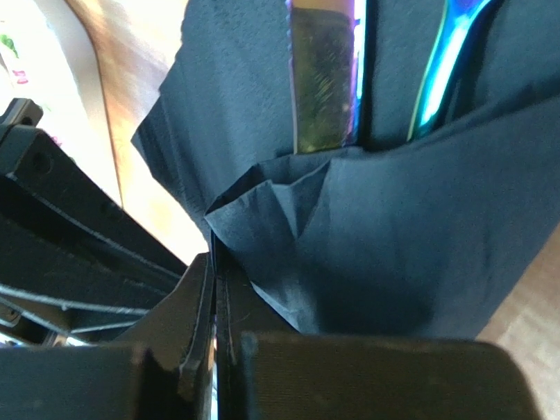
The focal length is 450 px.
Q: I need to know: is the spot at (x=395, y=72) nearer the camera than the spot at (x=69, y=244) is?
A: yes
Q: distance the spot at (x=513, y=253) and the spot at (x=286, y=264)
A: 59mm
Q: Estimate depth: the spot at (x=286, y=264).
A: 126mm
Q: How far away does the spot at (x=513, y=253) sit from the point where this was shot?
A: 80mm
